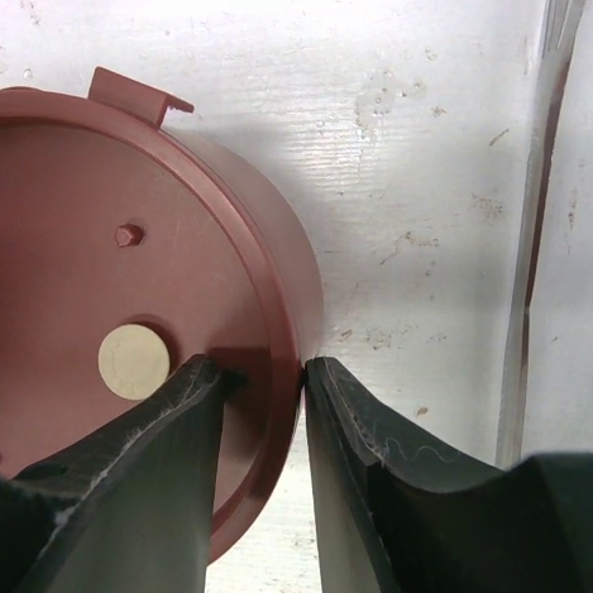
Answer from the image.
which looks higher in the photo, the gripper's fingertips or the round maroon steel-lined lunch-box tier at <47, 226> The round maroon steel-lined lunch-box tier at <47, 226>.
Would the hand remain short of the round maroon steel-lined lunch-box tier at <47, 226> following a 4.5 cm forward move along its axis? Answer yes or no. No.
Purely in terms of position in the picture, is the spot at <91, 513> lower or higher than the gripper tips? Lower.
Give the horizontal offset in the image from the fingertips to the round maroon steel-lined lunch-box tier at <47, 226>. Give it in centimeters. Left: 5.9 cm.
